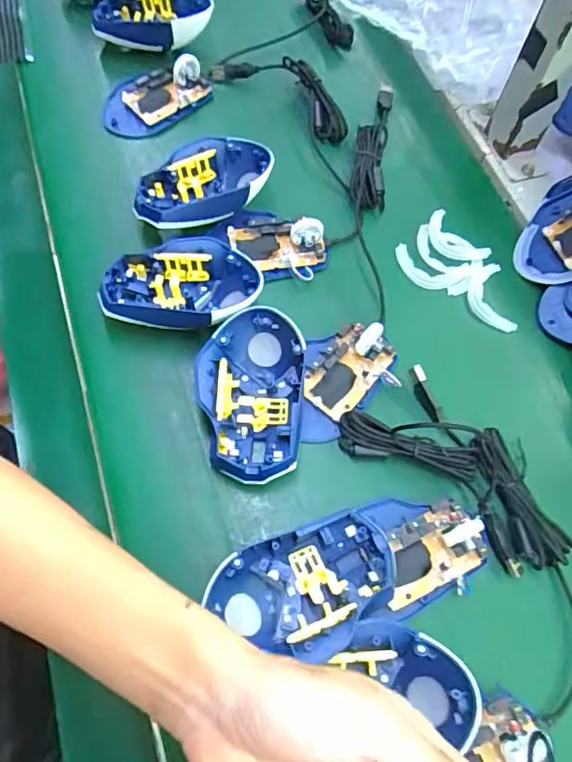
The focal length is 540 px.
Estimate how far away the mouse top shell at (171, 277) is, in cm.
41.5
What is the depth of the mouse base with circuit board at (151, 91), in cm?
51.0
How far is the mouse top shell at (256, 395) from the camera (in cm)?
38.3
